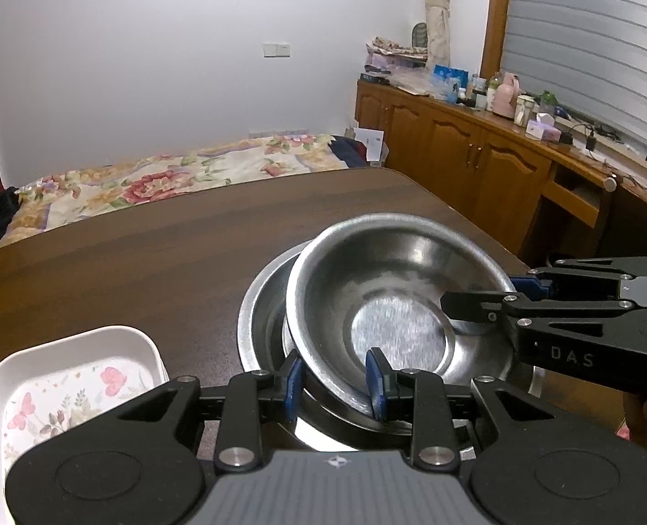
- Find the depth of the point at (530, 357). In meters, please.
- ~0.129 m
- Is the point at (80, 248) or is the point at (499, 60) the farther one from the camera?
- the point at (499, 60)
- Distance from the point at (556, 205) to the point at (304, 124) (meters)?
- ~1.614 m
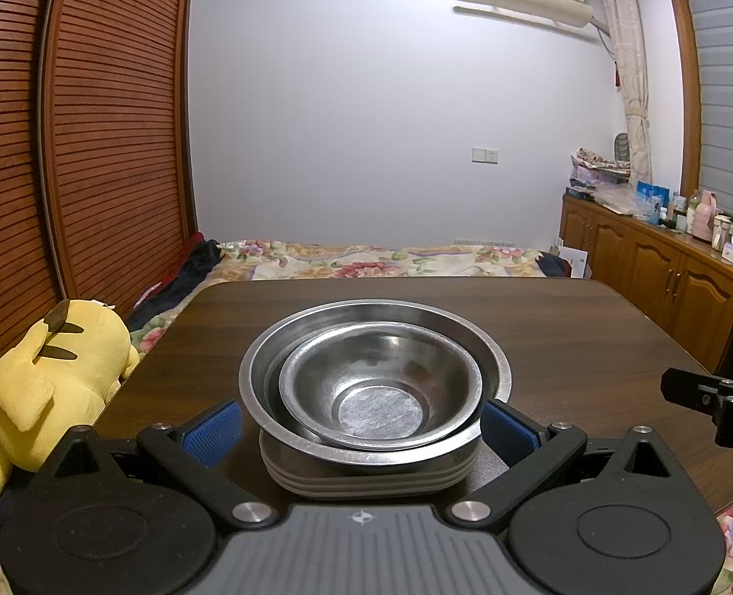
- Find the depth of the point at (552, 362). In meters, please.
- ~0.351 m
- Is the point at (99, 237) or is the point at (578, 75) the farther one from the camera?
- the point at (578, 75)
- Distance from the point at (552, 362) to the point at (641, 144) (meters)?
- ~2.102 m
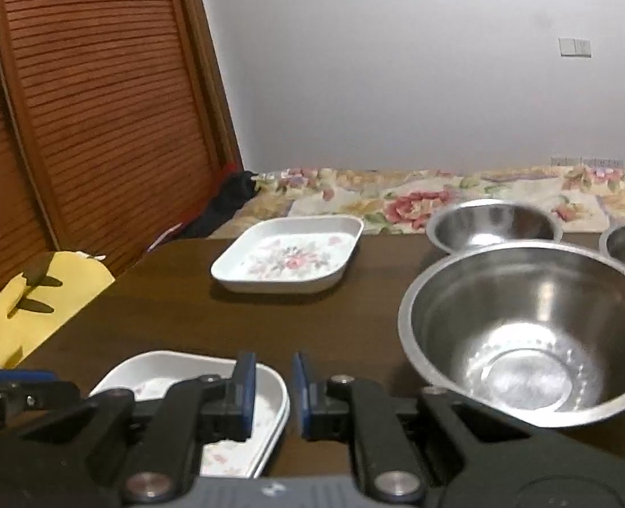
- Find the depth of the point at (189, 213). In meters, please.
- ~1.306 m
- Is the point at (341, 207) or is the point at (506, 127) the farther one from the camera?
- the point at (506, 127)
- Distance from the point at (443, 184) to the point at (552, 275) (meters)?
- ~1.100 m
